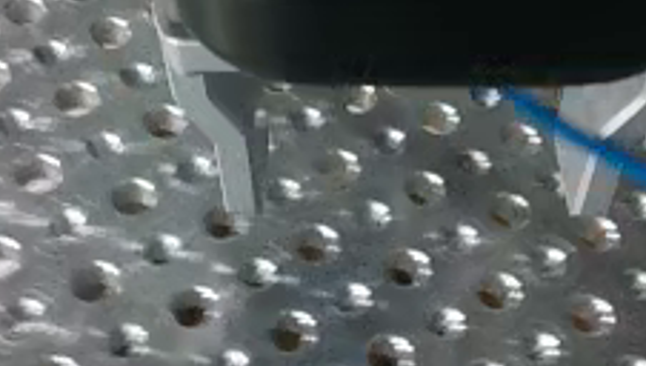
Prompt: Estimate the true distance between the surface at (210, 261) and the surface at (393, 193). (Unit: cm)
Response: roughly 4.3 centimetres

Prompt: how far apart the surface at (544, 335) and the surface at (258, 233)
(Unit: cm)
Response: Somewhere around 6.4 centimetres.

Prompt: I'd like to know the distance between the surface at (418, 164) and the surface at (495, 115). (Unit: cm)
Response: My estimate is 2.5 centimetres.

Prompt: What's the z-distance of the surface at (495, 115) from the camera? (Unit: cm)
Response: Looks like 20.7 centimetres.

